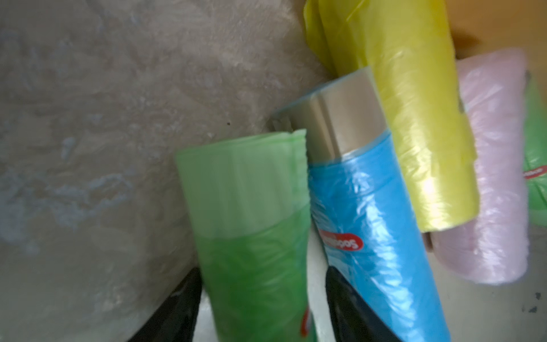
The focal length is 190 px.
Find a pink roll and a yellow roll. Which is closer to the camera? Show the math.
Pink roll: at (483, 248), depth ≈ 11.9 cm
Yellow roll: at (392, 36), depth ≈ 8.0 cm
Comparison: 8.0 < 11.9
Closer: yellow roll
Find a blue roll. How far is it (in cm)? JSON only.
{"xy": [361, 208], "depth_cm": 7.6}
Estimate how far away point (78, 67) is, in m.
0.07
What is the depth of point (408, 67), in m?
0.08
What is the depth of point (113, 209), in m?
0.08
